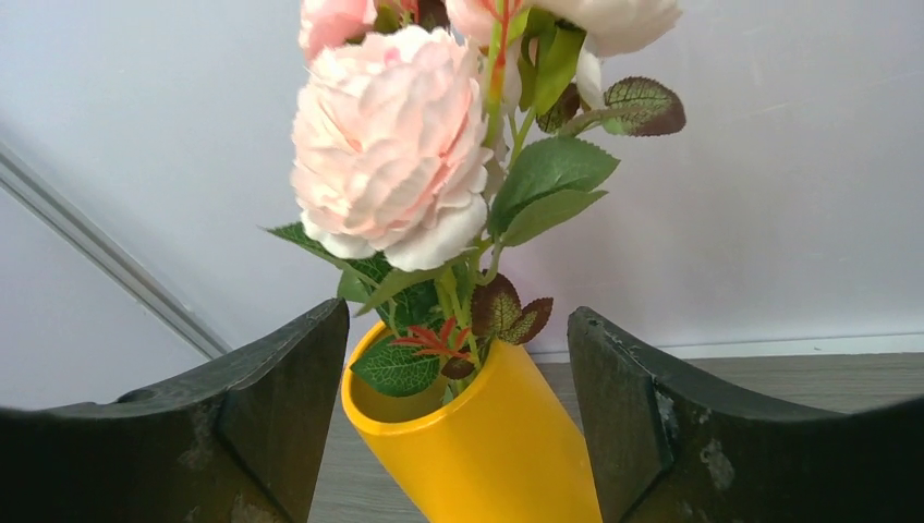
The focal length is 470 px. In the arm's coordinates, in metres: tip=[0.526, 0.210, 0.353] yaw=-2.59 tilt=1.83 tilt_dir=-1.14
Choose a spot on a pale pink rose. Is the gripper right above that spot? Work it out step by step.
Pale pink rose: at (389, 174)
Spot straight below the gripper: (454, 316)
Offset right in the image ≈ 0.007 m (measured in the arm's xy plane; from this camera angle, the point appears left of the landing spot)
Offset up in the image ≈ -0.006 m (measured in the arm's xy plane; from this camera angle, the point appears above the landing spot)
Image right, in the arm's axes = (cos(yaw), sin(yaw)) = (cos(-2.59), sin(-2.59)) = (-0.852, -0.524)
Image up, in the arm's axes = (-sin(yaw), cos(yaw)) = (0.524, -0.852)
Move = offset right × image right + offset up × image up = 0.007 × (-0.852, -0.524) + (-0.006) × (0.524, -0.852) = (-0.009, 0.001) m
Goal = tip + move = (0.526, 0.210) + (-0.009, 0.001) = (0.517, 0.211) m
Length of the move = √((-0.009)² + 0.001²) = 0.009 m
Lined up (within 0.02 m)? 0.009 < 0.02, so yes
